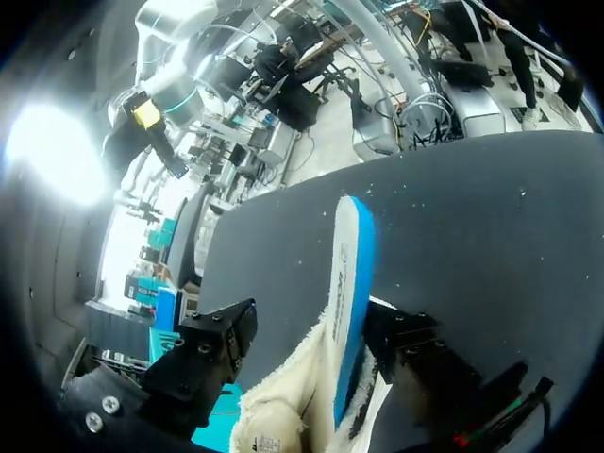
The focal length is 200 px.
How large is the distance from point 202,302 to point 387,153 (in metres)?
1.014

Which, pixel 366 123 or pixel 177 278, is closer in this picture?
pixel 366 123

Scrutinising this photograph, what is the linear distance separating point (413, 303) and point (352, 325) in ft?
0.301

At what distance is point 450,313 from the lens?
0.123 meters

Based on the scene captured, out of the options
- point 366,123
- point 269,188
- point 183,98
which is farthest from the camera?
point 269,188

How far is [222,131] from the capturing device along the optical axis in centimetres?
173.9

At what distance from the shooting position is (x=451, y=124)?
65.2 centimetres

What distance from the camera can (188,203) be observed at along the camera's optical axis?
5.398 ft

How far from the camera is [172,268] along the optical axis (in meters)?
1.294

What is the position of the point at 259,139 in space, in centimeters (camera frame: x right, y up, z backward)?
(-50.7, 92.3, -173.7)

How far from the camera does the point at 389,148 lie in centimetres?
86.4

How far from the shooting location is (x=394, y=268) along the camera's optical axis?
0.174 meters

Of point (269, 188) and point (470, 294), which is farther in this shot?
point (269, 188)

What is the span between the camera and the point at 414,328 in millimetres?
72

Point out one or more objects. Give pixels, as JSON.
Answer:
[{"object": "shoe", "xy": [280, 404]}]

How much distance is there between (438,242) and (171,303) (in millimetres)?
1419

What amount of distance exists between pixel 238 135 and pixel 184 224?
3.644 feet

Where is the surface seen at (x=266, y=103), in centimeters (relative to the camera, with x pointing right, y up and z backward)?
(-47.3, 138.8, -174.7)
